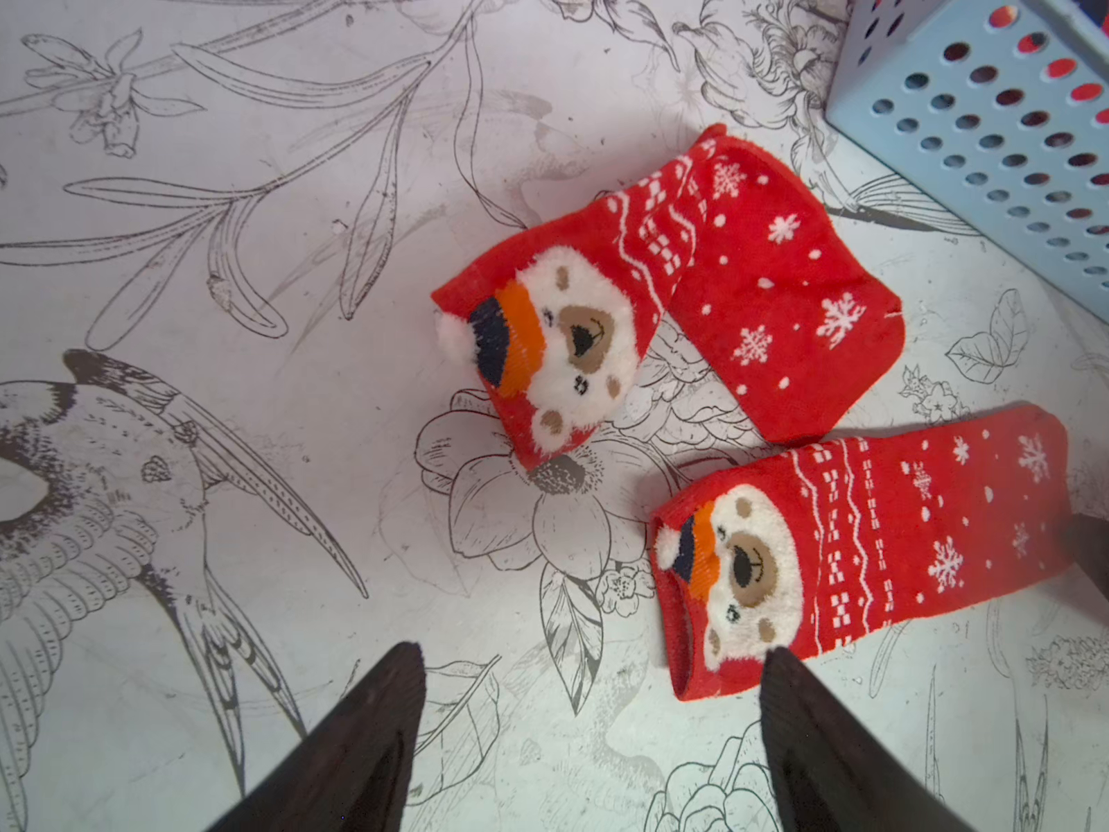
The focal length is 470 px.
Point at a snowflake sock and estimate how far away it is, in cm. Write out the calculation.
Position in the image: (832, 541)
Opposite edges: (834, 441), (888, 625)
Span in the image = √((888 − 834)² + (625 − 441)²) = 192 px
Real span ≈ 8.2 cm
Distance = focal length × real span ÷ span in the image = 470 × 8.2 ÷ 192 = 20.1 cm
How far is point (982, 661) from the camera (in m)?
0.229
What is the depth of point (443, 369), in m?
0.166
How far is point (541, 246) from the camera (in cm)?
14.7
